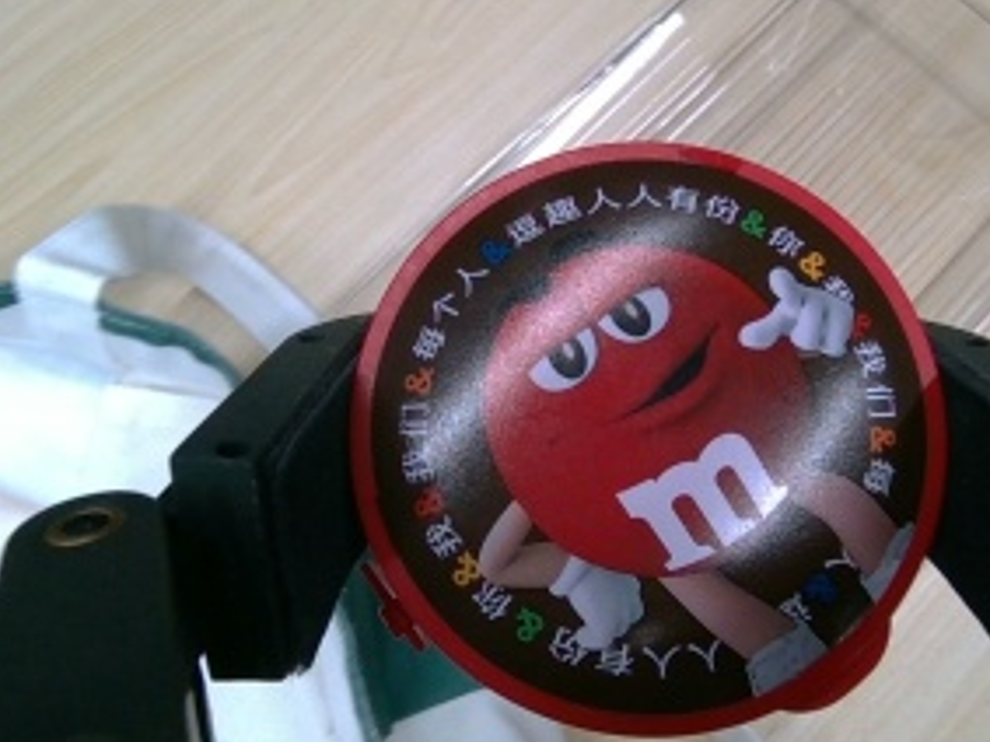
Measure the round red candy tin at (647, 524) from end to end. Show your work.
Real size ~ 6.2 cm
Opposite edges: (647, 145), (647, 733)
Size in pixels = 733 - 145 = 588 px
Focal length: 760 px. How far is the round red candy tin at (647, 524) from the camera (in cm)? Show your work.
Depth = focal length * real size / size in pixels = 760 * 6.2 / 588 = 8.0 cm
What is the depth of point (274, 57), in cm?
31.5
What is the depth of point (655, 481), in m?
0.079
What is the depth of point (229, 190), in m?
0.304
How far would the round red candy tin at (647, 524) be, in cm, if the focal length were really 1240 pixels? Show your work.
Depth = focal length * real size / size in pixels = 1240 * 6.2 / 588 = 13.1 cm
